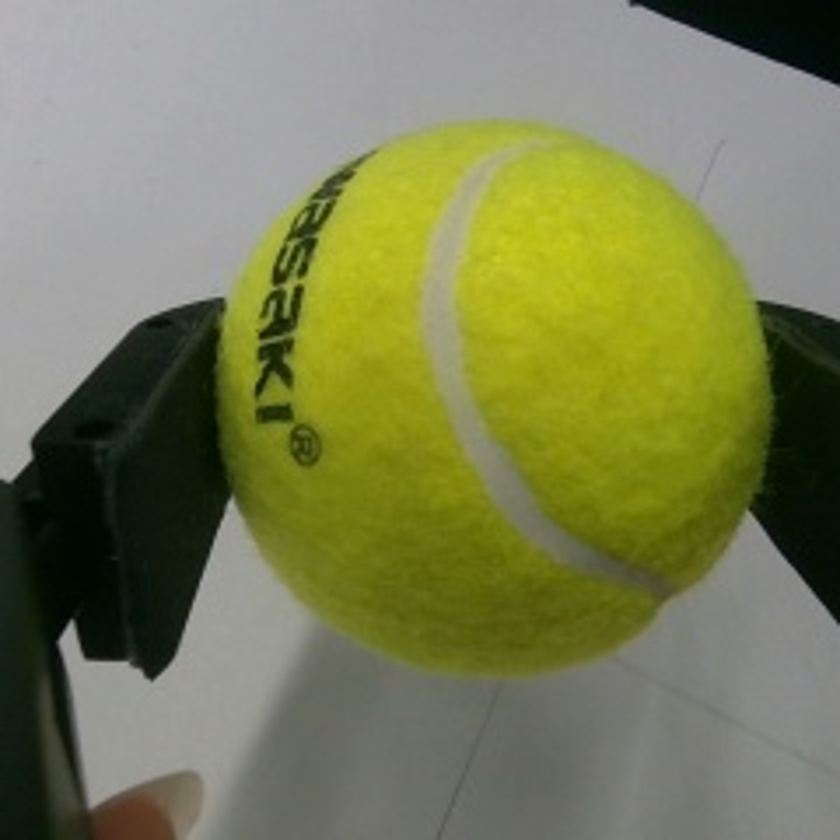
the tennis ball near <491, 365> physical width ... 63 mm.
